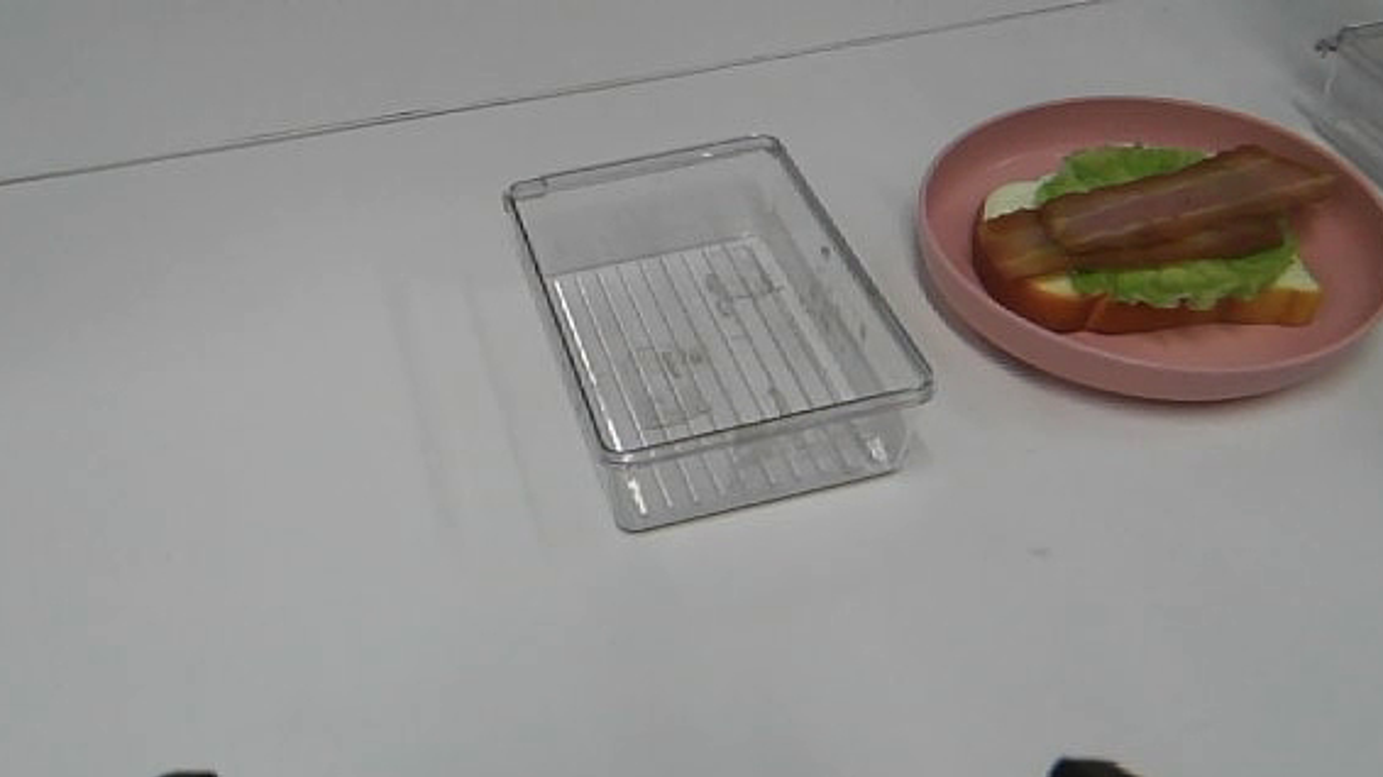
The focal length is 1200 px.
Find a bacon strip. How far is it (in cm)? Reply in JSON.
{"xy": [1247, 182], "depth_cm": 54.5}
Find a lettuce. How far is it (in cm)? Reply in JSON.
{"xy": [1198, 282], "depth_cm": 52.7}
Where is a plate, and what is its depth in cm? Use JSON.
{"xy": [1350, 243], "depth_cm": 55.6}
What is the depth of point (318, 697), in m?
0.430
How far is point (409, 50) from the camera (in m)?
0.741
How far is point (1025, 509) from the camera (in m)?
0.480
